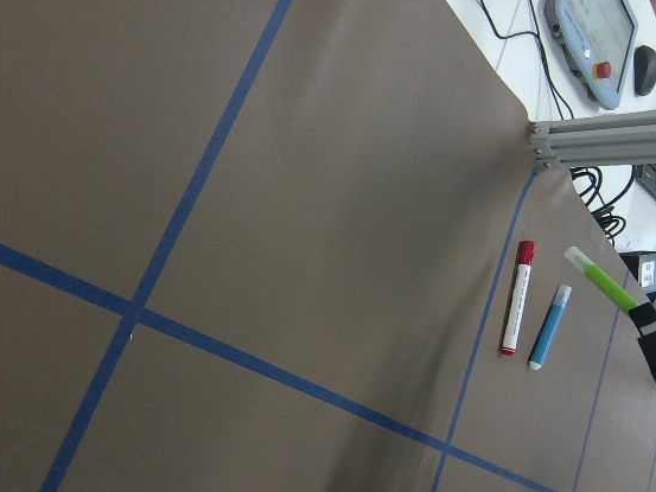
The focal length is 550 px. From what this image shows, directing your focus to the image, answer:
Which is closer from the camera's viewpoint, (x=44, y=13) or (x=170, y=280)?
(x=44, y=13)

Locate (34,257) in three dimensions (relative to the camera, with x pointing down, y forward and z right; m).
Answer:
(0.007, 0.305, -0.164)

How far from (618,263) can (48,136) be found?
907mm

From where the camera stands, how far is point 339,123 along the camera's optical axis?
1.521ft

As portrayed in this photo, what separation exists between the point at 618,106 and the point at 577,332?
1.671ft

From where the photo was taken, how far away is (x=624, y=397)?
3.264 feet

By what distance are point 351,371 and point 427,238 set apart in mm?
159

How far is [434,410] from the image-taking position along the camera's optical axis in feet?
1.918

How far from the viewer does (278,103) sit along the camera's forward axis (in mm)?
418

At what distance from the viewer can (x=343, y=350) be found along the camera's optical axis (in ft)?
1.584

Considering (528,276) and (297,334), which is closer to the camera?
(297,334)

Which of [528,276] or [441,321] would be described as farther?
[528,276]

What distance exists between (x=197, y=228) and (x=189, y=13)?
142 mm

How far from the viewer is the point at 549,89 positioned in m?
0.952

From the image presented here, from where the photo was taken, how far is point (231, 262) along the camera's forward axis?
39.7cm

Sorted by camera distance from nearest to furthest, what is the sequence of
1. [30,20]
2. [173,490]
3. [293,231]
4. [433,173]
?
[30,20] < [173,490] < [293,231] < [433,173]

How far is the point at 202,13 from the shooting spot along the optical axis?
369 mm

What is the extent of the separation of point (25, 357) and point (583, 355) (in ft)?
2.591

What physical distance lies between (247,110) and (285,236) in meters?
0.099

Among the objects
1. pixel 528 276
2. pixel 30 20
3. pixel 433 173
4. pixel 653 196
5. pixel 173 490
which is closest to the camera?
pixel 30 20

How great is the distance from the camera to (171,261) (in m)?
0.363

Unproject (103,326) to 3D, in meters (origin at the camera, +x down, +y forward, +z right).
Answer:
(0.050, 0.334, -0.138)

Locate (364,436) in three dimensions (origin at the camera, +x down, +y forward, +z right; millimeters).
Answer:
(177, 509, 34)
